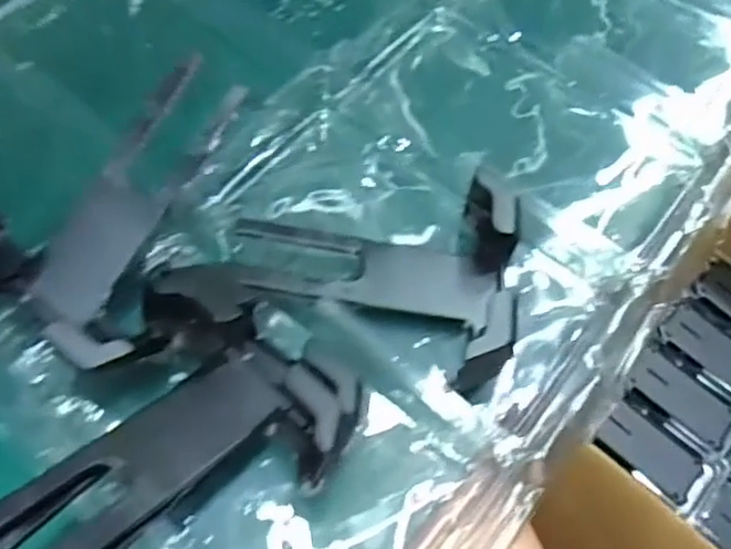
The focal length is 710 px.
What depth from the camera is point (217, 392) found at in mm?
262

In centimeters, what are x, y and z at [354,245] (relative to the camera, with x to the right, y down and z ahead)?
(-0.5, -1.3, 30.2)

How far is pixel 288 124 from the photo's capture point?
0.353 m

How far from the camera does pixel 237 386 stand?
0.860 ft

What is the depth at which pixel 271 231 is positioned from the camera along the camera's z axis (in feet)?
0.993

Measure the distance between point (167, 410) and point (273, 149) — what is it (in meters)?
0.148

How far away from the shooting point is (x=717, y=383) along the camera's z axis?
678 mm

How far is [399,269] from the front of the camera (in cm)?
30.1

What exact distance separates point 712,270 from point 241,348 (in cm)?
63.7

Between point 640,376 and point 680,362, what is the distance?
47 mm

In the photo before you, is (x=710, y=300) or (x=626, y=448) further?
(x=710, y=300)

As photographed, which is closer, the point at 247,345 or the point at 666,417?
the point at 247,345

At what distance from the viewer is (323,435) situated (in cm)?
22.4

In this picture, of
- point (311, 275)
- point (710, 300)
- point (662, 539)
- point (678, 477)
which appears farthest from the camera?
point (710, 300)

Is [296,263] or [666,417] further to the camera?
[666,417]

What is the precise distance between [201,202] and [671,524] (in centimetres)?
35.2

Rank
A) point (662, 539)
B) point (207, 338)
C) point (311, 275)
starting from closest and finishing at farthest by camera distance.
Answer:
point (207, 338) → point (311, 275) → point (662, 539)

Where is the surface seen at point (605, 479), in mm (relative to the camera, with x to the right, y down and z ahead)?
(156, 134, 461)

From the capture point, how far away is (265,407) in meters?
0.261

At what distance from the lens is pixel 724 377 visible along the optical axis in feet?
2.240

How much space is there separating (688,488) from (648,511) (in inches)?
8.57

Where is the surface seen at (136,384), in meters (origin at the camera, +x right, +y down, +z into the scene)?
(-0.090, 0.043, 0.278)
